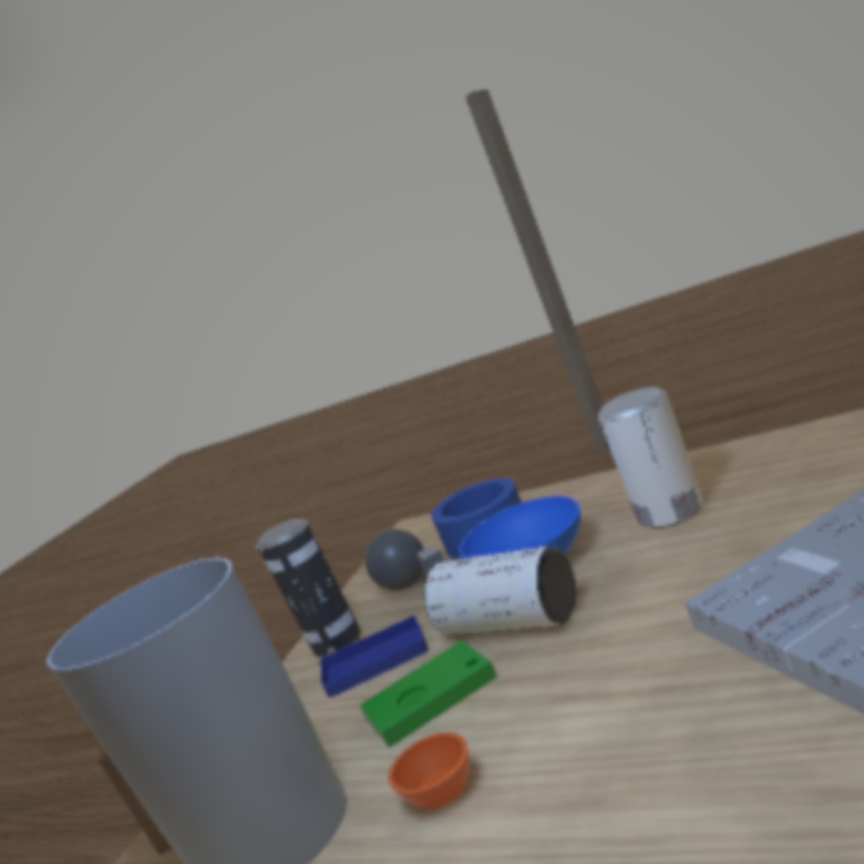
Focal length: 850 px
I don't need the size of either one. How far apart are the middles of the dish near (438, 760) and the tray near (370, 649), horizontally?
8.8 in

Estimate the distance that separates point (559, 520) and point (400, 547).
6.6 in

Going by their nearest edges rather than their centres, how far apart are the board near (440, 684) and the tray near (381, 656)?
1.7 in

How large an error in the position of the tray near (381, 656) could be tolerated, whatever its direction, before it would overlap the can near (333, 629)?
0.6 in

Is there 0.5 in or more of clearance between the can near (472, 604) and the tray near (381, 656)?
yes

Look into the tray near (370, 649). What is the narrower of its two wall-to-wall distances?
2.1 in

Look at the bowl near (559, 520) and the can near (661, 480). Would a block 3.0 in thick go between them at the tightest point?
no

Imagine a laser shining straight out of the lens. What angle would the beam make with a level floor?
14 deg

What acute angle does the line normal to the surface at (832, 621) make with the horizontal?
90 deg

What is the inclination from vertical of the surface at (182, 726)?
1 deg

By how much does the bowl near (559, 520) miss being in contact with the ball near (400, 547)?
2.3 in

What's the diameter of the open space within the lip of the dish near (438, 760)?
2.0 in

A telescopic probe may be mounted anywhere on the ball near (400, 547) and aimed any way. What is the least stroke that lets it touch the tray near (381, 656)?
2.9 in

